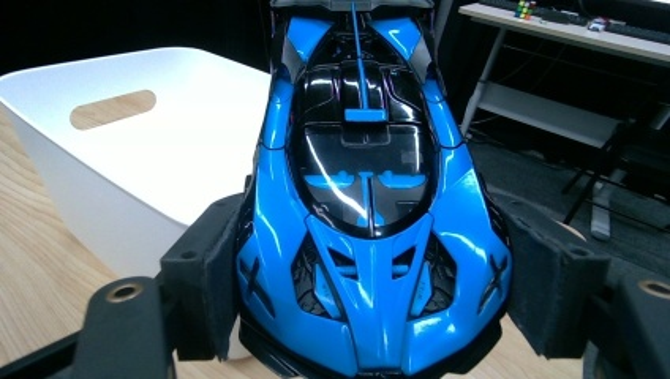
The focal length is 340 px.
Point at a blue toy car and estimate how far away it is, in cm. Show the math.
Pixel: (373, 256)
Edges: (245, 188), (482, 188)
Apparent size = 482 - 245 = 237 px
Physical size ≈ 5.5 cm
Depth = focal length * physical size / apparent size = 340 * 5.5 / 237 = 7.9 cm
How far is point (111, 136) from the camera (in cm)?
33.6
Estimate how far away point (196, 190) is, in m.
0.400
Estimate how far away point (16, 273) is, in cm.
29.1
